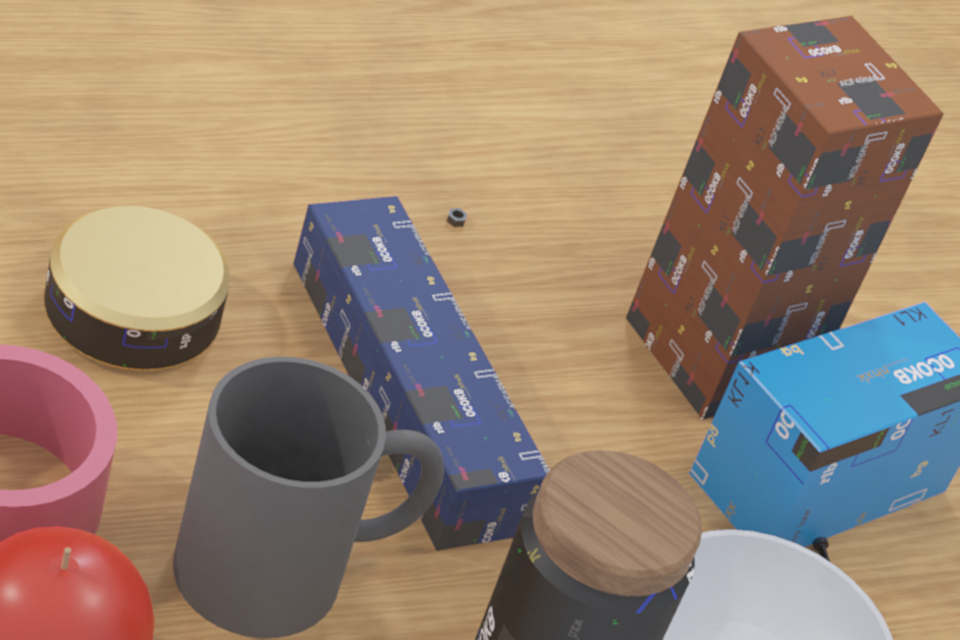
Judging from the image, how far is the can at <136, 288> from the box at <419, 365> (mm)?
136 millimeters
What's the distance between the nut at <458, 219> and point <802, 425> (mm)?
249 millimeters
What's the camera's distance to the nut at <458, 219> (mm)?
1194 millimeters
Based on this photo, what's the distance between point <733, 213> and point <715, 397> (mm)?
99 millimeters
